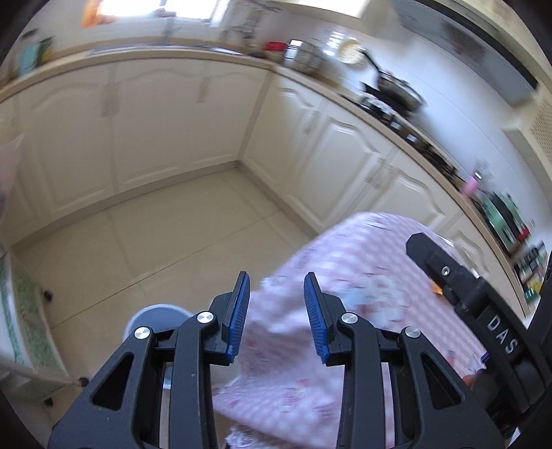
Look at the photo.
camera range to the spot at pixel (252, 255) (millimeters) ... 1070
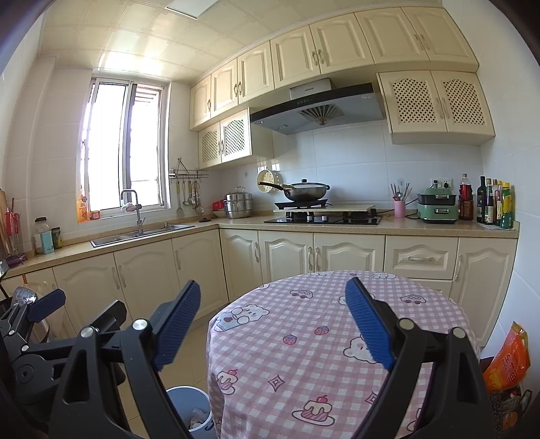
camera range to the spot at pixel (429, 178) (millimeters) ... 1167
